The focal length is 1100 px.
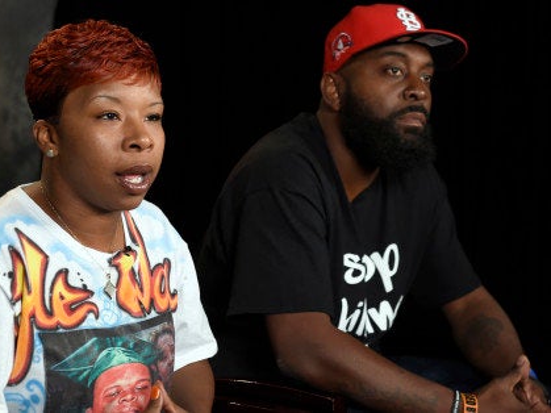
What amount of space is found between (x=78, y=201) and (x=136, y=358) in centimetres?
26

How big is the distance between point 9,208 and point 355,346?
1034 mm

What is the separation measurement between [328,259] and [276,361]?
0.27 metres

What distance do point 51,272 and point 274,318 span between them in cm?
88

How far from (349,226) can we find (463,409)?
1.69ft

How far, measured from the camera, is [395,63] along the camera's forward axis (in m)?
2.77

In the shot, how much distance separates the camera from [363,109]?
9.07ft

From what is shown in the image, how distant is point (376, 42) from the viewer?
272 cm

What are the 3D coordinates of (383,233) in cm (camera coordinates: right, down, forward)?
(27, 7, 276)

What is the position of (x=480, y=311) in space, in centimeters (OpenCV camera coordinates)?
(55, 28, 298)

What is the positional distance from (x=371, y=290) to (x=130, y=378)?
1.12m

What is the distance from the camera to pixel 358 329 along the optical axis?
8.83 ft

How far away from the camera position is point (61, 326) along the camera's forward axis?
161 centimetres

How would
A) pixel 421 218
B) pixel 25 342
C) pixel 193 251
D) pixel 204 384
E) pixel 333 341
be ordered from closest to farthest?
pixel 25 342 → pixel 204 384 → pixel 333 341 → pixel 421 218 → pixel 193 251

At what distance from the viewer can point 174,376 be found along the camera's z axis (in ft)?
6.34

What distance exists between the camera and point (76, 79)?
164cm

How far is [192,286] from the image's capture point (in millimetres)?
1946

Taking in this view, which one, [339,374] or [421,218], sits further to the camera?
[421,218]

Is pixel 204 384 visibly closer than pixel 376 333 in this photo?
Yes

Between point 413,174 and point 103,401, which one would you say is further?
point 413,174

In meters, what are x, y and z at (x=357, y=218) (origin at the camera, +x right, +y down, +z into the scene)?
(0.20, 0.03, 2.71)

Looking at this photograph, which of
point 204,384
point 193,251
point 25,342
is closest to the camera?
point 25,342

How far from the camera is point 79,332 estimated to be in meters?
1.63
